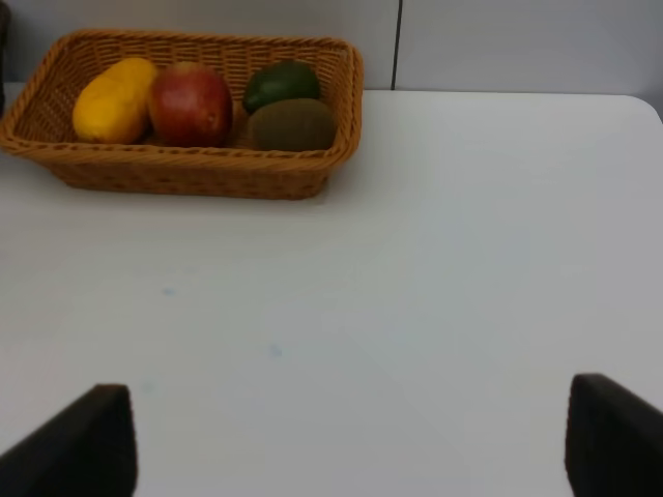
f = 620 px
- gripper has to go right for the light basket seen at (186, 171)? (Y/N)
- N
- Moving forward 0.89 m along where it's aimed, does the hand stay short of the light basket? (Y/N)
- N
